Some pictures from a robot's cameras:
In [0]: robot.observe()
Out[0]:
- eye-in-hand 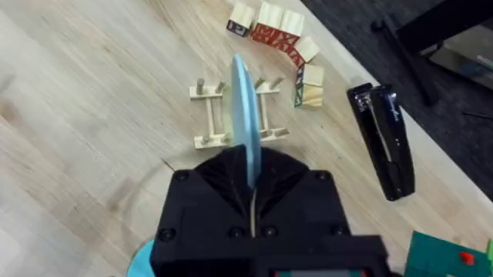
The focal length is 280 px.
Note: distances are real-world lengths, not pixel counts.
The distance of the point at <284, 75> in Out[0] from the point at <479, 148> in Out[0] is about 163.8 cm.
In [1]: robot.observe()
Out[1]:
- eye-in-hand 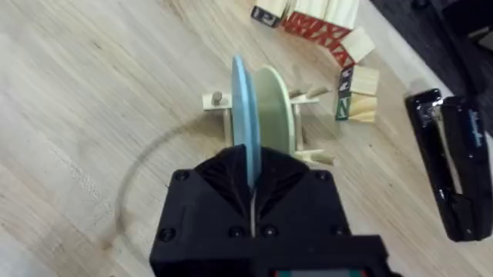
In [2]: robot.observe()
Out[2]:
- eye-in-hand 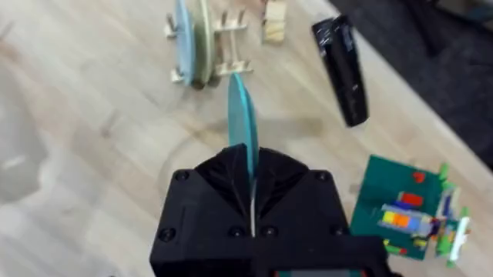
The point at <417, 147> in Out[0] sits 45.7 cm from the camera.
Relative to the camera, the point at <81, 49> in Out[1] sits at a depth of 28.8 cm.
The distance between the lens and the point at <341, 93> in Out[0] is 43.8 cm.
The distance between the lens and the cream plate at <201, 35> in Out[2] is 34.8 cm.
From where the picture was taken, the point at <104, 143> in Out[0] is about 36.2 cm away.
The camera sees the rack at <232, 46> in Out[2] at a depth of 45.4 cm.
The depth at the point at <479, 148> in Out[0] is 153.2 cm.
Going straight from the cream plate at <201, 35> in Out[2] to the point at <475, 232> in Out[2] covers 61.4 cm.
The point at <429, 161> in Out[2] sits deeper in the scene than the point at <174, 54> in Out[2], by 7.6 cm.
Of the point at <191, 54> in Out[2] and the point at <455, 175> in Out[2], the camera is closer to the point at <191, 54> in Out[2].
